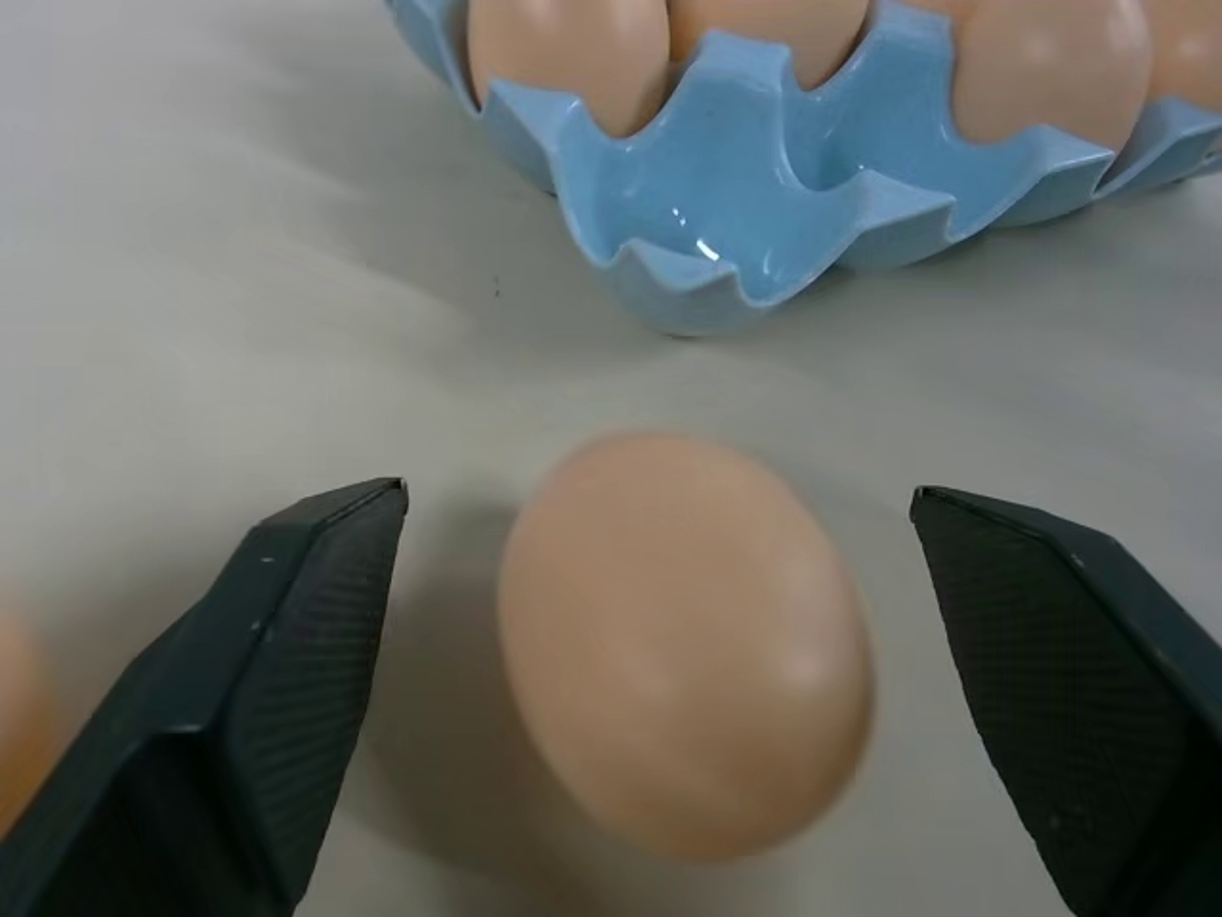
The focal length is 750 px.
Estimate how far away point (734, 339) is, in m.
0.143
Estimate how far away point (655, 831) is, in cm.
7.0
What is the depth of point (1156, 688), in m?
0.059
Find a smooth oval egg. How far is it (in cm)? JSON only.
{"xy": [686, 642], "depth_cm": 7.0}
